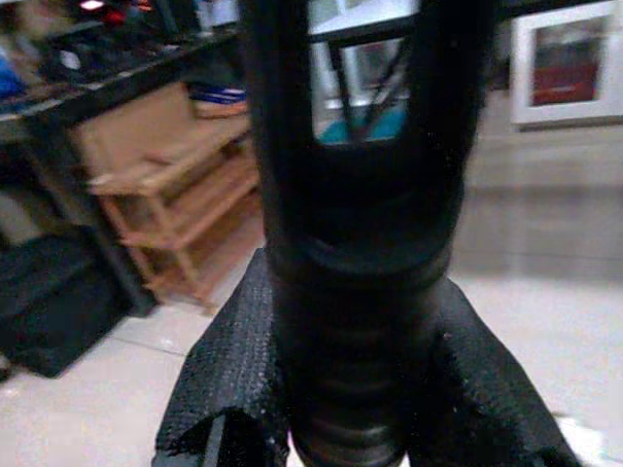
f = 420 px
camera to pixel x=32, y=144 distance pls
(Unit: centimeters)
104.4 centimeters
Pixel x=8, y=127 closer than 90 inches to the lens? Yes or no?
Yes
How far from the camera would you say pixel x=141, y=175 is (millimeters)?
1082 millimeters
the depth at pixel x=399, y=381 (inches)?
2.4 inches
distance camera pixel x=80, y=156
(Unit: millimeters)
1108 millimeters
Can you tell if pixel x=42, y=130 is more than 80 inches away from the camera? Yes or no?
No
